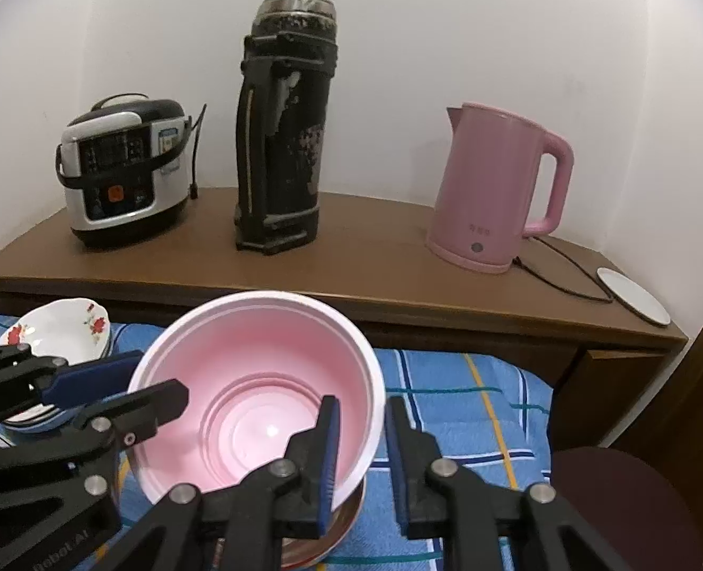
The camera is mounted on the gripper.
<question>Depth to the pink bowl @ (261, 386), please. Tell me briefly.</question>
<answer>Approximately 17.7 centimeters.</answer>
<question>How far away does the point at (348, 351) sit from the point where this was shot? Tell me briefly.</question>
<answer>Roughly 14.8 centimeters from the viewpoint.</answer>
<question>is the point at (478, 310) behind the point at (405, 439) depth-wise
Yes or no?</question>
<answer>Yes</answer>
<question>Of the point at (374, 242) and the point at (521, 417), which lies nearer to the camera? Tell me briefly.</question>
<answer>The point at (521, 417).</answer>
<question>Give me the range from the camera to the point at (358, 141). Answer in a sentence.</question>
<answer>I'd say 62.5 centimeters.</answer>
